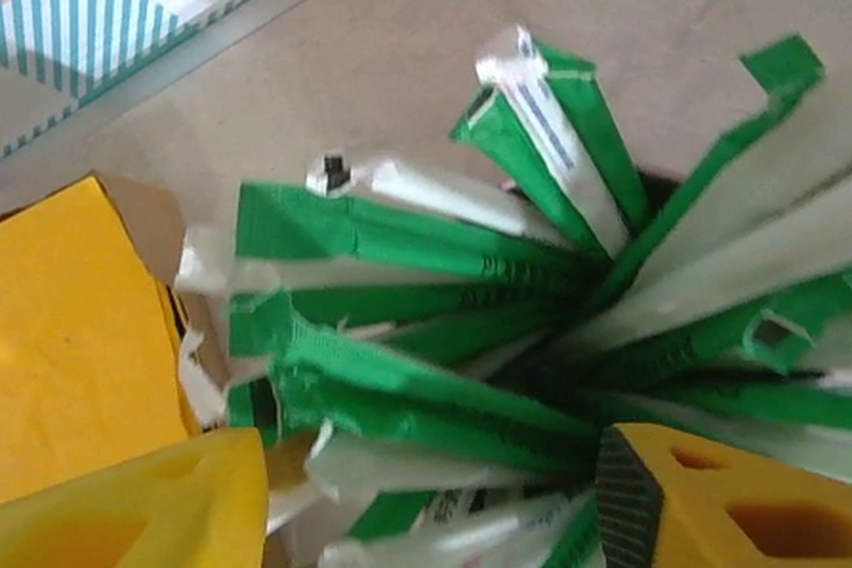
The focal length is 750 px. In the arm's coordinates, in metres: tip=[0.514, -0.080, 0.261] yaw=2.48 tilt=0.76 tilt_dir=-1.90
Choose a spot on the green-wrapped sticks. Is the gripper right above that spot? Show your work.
Green-wrapped sticks: at (584, 298)
Where the gripper would land: (545, 423)
Gap right in the image ≈ 0.006 m
Gap up in the image ≈ 0.034 m
Image right, in the arm's axes = (cos(yaw), sin(yaw)) = (cos(2.48), sin(2.48)) = (-0.789, 0.614)
Image up, in the arm's axes = (-sin(yaw), cos(yaw)) = (-0.614, -0.789)
Move = gap right · image right + gap up · image up = 0.006 · (-0.789, 0.614) + 0.034 · (-0.614, -0.789) = (-0.026, -0.023) m
New position = tip + move = (0.514, -0.080) + (-0.026, -0.023) = (0.488, -0.103) m
Length of the move = √((-0.026)² + (-0.023)²) = 0.035 m
Lined up (within 0.02 m)? 0.035 ≥ 0.02, so no
